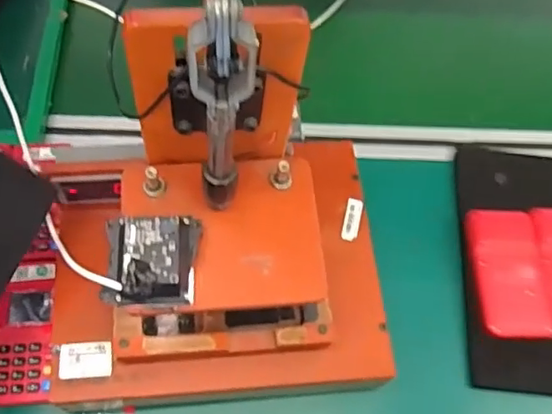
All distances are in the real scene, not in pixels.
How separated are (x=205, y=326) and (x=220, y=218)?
3.96 inches

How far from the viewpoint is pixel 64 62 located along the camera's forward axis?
63.7cm

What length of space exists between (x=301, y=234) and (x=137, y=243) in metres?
0.113

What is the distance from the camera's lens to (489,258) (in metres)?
0.554

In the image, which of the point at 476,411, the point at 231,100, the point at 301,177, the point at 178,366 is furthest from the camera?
the point at 476,411

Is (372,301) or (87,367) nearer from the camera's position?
(87,367)

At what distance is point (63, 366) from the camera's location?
43.3 centimetres

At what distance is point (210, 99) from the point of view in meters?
0.291

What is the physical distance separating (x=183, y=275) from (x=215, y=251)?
0.108ft

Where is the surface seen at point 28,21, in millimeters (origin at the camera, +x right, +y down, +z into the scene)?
(-277, -208, 630)

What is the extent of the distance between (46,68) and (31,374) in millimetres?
327

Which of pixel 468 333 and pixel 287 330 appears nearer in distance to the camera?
pixel 287 330

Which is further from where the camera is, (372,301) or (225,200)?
(372,301)

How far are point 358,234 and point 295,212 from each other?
0.123m

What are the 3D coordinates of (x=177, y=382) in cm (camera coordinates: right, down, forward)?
(-7.8, 14.0, 45.4)

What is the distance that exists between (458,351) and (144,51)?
0.395m

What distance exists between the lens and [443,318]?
0.549 m

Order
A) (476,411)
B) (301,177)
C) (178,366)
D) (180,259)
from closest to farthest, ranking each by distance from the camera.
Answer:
(180,259) < (301,177) < (178,366) < (476,411)

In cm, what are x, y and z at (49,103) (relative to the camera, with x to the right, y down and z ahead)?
(-24.1, -11.1, 60.1)

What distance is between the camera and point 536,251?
1.853ft

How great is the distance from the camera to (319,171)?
0.530 m

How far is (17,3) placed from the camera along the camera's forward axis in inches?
24.80

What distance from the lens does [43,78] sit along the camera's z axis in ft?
1.999
